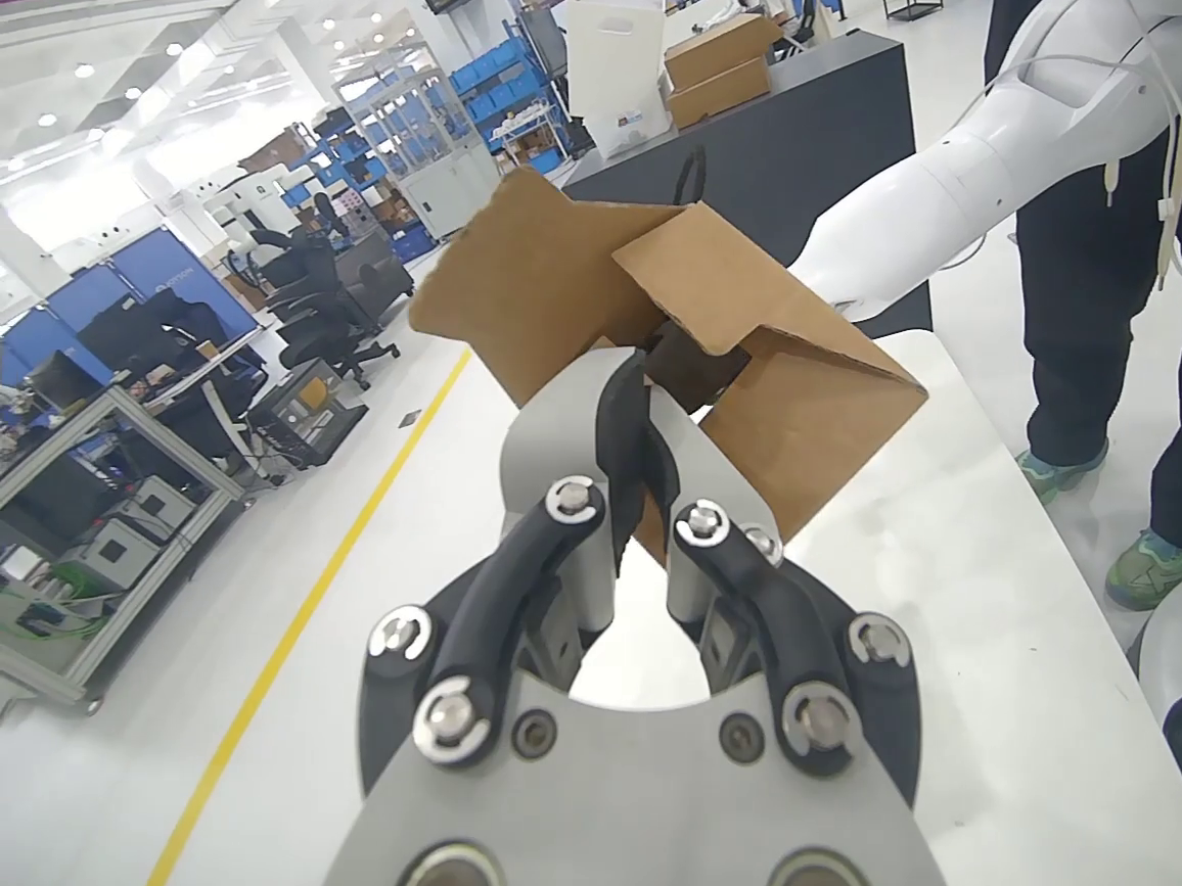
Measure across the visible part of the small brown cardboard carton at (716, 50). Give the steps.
Physical size ≈ 22.7 cm
Opposite edges: (669, 71), (776, 24)
Apparent size = √((776 − 669)² + (71 − 24)²) = 117 px
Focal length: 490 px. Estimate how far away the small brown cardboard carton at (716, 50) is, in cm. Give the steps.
Distance from the camera = focal length × physical size ÷ apparent size = 490 × 22.7 ÷ 117 = 95.1 cm
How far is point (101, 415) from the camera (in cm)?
218.7
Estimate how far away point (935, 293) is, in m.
1.70
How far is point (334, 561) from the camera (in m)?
1.95
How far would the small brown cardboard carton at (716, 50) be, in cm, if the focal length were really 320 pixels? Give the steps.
Distance from the camera = focal length × physical size ÷ apparent size = 320 × 22.7 ÷ 117 = 62.1 cm
